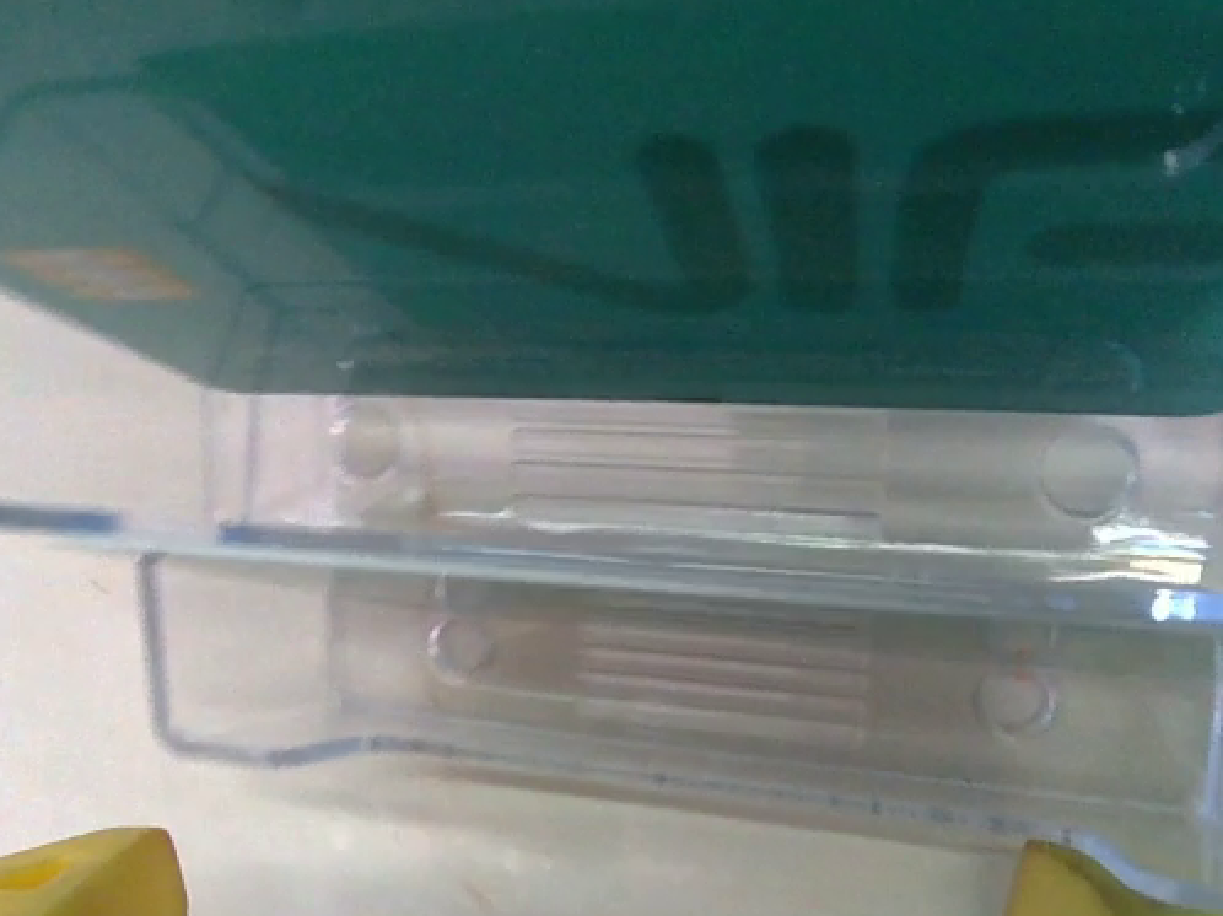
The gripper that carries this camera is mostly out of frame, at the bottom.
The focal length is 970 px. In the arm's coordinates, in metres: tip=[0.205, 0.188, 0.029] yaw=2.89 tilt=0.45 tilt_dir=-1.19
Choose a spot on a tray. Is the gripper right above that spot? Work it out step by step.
Tray: pixel (639, 607)
Going straight down, the gripper lands at: (642, 808)
Error right in the picture ≈ 0.000 m
Error up in the picture ≈ 0.024 m
Picture right, in the arm's axes = (cos(yaw), sin(yaw)) = (cos(2.89), sin(2.89)) = (-0.969, 0.249)
Picture up, in the arm's axes = (-sin(yaw), cos(yaw)) = (-0.249, -0.969)
Move = error right * picture right + error up * picture up = 0.000 * (-0.969, 0.249) + 0.024 * (-0.249, -0.969) = (-0.006, -0.023) m
Goal = tip + move = (0.205, 0.188) + (-0.006, -0.023) = (0.199, 0.165) m
Distance to move = sqrt((-0.006)^2 + (-0.023)^2) = 0.024 m
Lined up (within 0.02 m)? 0.024 >= 0.02, so no
